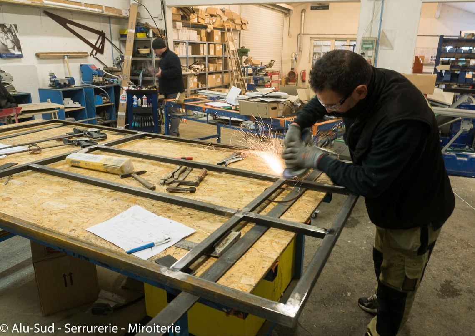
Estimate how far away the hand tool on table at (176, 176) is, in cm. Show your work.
Edges: (184, 166), (166, 184)
Real size across the view ≈ 16.2 cm
Size in the image = sqrt((184 - 166)^2 + (184 - 166)^2) = 25 px
Focal length ≈ 330 px
Depth = focal length * real size / size in the image = 330 * 16.2 / 25 = 213.8 cm
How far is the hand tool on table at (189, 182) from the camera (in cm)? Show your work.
Edges: (171, 183), (207, 170)
Real size across the view ≈ 22.8 cm
Size in the image = sqrt((207 - 171)^2 + (183 - 170)^2) = 38 px
Depth = focal length * real size / size in the image = 330 * 22.8 / 38 = 198.0 cm
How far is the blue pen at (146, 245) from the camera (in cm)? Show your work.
Edges: (125, 252), (170, 239)
Real size across the view ≈ 19.0 cm
Size in the image = sqrt((170 - 125)^2 + (252 - 239)^2) = 47 px
Depth = focal length * real size / size in the image = 330 * 19.0 / 47 = 133.4 cm
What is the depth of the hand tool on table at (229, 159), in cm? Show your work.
Edges: (217, 164), (245, 152)
Real size across the view ≈ 22.7 cm
Size in the image = sqrt((245 - 217)^2 + (164 - 152)^2) = 30 px
Depth = focal length * real size / size in the image = 330 * 22.7 / 30 = 249.7 cm
